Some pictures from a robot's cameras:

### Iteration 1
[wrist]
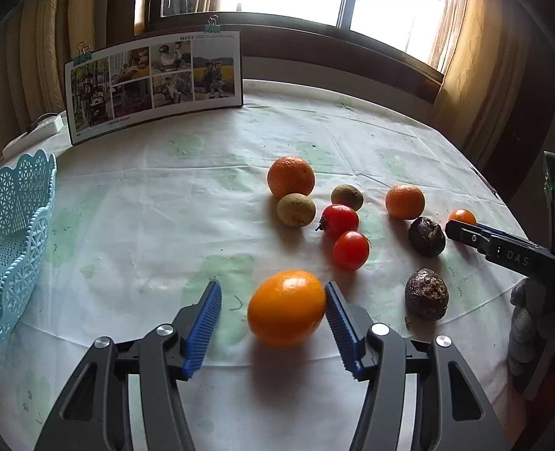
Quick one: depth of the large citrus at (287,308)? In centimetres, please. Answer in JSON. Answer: {"result_cm": 9.5}
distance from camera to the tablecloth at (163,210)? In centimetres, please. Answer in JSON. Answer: {"result_cm": 16.4}
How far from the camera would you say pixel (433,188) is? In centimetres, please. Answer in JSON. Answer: {"result_cm": 26.3}
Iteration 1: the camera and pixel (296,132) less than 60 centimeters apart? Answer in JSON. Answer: {"result": true}
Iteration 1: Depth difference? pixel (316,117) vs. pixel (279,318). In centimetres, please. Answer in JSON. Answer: {"result_cm": 25.3}

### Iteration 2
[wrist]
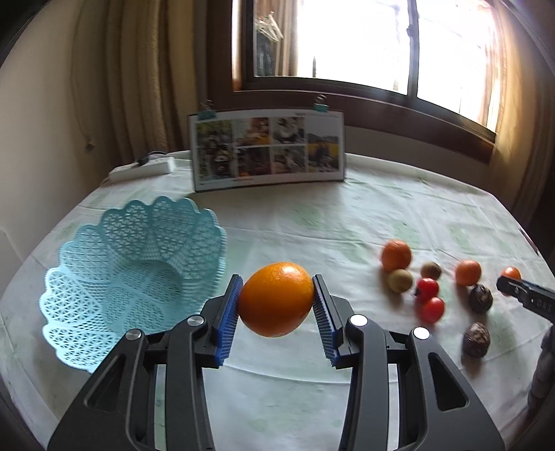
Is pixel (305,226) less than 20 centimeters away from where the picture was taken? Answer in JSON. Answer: {"result": false}
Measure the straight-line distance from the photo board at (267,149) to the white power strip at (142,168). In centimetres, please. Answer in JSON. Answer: {"result_cm": 31.4}
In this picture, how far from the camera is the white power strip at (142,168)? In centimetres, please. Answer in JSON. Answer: {"result_cm": 43.0}
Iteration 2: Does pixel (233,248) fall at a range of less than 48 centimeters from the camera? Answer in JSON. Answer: {"result": true}

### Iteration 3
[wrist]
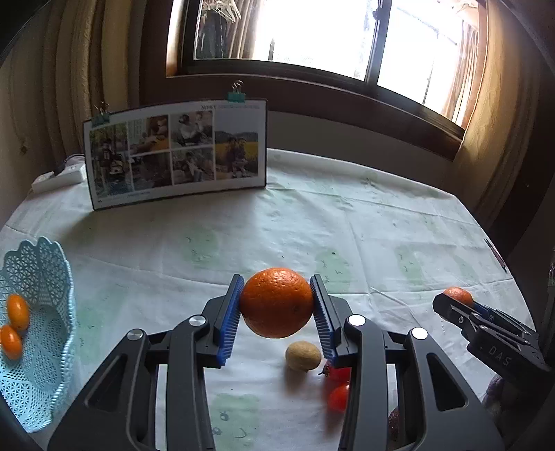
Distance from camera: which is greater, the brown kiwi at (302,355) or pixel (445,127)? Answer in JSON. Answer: {"result": "pixel (445,127)"}

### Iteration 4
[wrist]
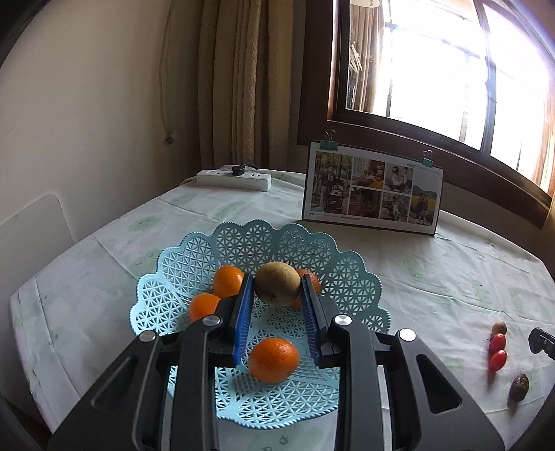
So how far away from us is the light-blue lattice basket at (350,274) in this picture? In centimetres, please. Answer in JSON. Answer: {"result_cm": 20.6}
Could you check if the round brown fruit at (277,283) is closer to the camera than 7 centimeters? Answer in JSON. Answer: {"result": false}
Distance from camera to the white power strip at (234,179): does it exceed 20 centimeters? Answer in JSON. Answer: {"result": true}
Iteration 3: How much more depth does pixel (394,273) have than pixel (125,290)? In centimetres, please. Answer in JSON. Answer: {"result_cm": 6.6}
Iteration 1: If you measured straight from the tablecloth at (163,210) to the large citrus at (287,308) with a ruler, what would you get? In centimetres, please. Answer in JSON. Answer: {"result_cm": 12.8}
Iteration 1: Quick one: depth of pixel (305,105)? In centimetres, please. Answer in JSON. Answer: {"result_cm": 37.9}
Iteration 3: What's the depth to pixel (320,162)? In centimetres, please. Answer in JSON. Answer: {"result_cm": 41.1}
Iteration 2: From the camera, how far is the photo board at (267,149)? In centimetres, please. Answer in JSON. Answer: {"result_cm": 36.5}
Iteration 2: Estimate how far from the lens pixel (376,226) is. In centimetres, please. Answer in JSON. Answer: {"result_cm": 28.8}
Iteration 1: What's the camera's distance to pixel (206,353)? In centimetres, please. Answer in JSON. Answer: {"result_cm": 10.3}
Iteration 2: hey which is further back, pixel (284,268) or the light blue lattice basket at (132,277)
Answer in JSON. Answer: {"result": "light blue lattice basket at (132,277)"}
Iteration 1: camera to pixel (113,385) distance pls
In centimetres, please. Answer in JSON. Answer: {"result_cm": 4.4}
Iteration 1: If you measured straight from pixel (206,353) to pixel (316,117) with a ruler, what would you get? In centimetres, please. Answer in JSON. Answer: {"result_cm": 36.5}
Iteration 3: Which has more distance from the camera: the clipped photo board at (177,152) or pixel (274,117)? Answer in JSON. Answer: {"result": "pixel (274,117)"}
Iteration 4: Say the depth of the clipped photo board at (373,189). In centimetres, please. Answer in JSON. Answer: {"result_cm": 35.8}
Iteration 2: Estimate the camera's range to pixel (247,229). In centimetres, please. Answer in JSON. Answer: {"result_cm": 28.2}
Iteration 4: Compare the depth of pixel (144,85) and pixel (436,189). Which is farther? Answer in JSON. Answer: {"result": "pixel (144,85)"}
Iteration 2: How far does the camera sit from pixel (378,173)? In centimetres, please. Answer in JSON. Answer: {"result_cm": 44.3}
